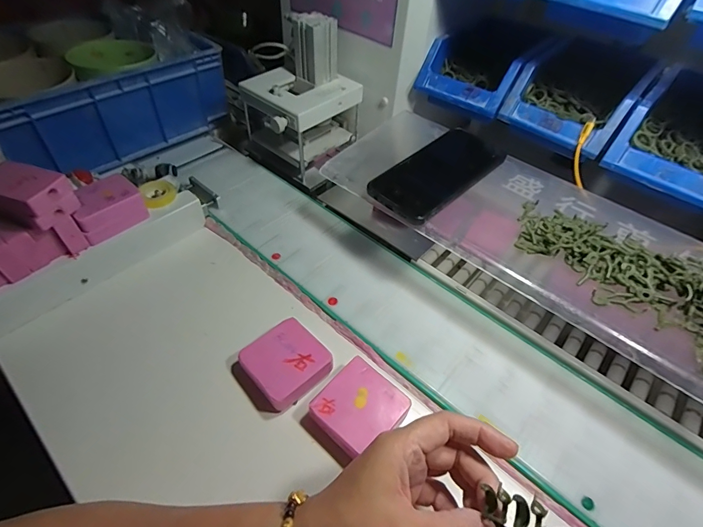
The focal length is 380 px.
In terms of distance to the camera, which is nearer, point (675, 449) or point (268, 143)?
point (675, 449)

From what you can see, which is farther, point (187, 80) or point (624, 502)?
point (187, 80)

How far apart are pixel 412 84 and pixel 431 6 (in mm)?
93

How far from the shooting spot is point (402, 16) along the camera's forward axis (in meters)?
0.47

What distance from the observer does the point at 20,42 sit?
0.56 meters

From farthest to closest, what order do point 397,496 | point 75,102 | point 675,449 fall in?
point 75,102, point 675,449, point 397,496

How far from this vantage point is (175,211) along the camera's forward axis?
46.0 cm

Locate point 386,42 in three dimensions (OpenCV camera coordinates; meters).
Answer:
(0.046, -0.289, 0.503)

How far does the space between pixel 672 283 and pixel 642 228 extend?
0.09 m

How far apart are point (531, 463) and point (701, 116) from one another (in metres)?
0.43

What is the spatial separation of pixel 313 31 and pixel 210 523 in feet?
1.73

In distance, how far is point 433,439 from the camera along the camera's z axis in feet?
0.80

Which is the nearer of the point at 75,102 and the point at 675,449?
the point at 675,449

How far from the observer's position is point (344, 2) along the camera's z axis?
514 mm

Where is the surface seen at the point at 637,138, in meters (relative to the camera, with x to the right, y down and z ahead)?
(0.303, -0.132, 0.406)

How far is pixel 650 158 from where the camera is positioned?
397 millimetres

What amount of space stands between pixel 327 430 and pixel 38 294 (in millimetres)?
324

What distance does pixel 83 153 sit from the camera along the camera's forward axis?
1.725 ft

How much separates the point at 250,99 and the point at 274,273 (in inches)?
10.18

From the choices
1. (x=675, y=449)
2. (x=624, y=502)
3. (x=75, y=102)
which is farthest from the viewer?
(x=75, y=102)

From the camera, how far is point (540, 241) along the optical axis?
36.2cm

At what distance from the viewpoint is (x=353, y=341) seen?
1.319 feet

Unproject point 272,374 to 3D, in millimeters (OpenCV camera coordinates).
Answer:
(-72, 101, 349)
